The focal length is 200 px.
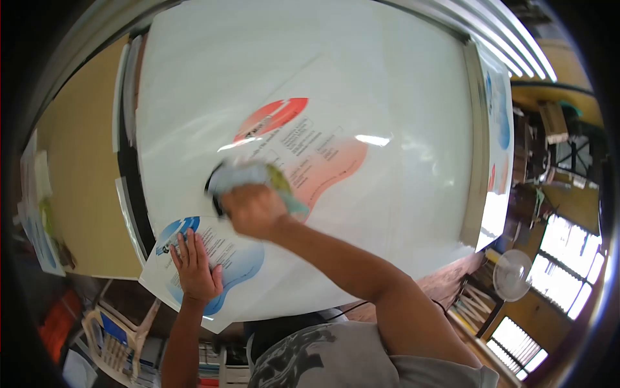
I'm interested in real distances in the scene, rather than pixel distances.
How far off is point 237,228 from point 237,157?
0.411ft

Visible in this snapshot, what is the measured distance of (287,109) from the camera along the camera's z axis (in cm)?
33.4

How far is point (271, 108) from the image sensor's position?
326 mm

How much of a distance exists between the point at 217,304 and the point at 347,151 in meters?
0.473

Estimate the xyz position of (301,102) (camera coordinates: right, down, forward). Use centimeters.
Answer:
(-2.1, -19.1, 33.6)

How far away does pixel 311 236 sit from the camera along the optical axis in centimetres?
32.3

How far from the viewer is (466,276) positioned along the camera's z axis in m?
2.025

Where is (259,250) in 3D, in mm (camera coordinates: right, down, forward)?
(-114, 99, 400)

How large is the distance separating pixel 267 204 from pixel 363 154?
220 millimetres

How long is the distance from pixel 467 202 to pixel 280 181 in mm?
598

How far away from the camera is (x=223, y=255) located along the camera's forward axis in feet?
1.246

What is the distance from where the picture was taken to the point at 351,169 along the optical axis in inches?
15.60

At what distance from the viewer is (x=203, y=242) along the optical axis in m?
0.363

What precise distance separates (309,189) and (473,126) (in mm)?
566

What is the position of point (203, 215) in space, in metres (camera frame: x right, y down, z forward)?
(-0.217, 0.022, 0.349)

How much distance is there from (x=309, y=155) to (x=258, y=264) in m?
0.250

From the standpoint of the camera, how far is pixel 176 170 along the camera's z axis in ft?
1.090

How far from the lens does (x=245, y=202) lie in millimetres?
304
